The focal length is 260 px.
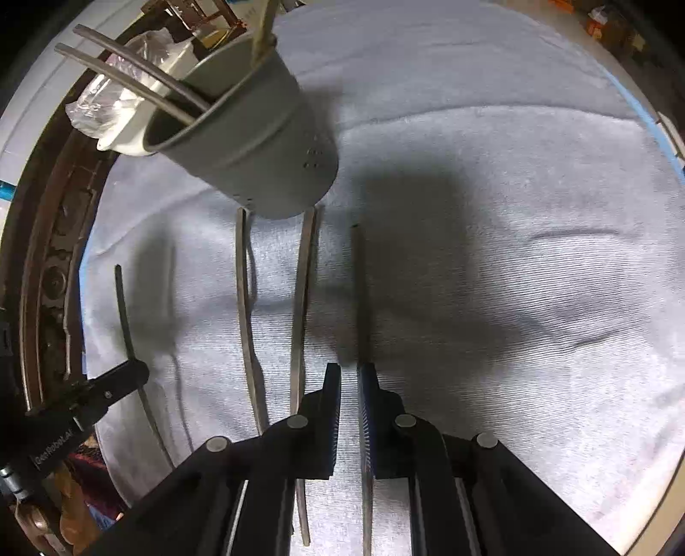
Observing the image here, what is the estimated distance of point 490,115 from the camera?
0.132 metres

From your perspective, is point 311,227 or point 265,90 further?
point 311,227

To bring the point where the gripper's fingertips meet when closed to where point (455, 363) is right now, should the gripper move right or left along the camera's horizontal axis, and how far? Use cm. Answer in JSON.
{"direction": "right", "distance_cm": 5.6}

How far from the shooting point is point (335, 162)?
0.496ft

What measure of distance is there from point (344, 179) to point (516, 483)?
0.564ft

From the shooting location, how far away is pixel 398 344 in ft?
0.447

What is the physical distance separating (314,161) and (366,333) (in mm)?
99

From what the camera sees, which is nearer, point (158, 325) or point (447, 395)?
point (447, 395)

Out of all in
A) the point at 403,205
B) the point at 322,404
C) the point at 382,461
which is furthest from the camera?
the point at 403,205

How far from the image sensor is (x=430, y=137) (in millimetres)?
143

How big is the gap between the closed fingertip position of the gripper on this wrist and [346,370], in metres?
0.013

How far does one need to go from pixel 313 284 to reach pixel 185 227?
0.457ft

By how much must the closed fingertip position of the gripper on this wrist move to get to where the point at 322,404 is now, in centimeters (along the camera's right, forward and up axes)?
(-1.0, -4.1, 0.0)

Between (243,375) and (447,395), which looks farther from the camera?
(243,375)

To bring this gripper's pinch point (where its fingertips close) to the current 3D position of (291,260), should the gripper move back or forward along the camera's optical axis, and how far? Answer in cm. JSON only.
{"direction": "forward", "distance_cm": 2.9}

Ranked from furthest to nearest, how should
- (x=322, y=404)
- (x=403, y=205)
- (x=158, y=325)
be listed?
(x=158, y=325)
(x=403, y=205)
(x=322, y=404)

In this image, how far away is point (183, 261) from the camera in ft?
0.615

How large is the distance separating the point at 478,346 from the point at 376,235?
83 mm

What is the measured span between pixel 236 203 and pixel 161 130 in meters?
0.091

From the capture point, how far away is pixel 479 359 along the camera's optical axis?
0.124 m

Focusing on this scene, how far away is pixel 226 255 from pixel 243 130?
0.351 feet

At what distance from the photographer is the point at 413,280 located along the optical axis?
0.452 feet

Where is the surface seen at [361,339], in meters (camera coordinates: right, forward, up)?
(0.008, 0.142, -0.021)

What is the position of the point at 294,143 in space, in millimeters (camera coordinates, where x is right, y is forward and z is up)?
(-25, 109, 76)

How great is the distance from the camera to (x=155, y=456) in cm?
18.3

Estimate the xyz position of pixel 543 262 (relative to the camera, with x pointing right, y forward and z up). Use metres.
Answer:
(0.111, 0.118, 0.022)

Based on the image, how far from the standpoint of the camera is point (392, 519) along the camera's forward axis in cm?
12.4
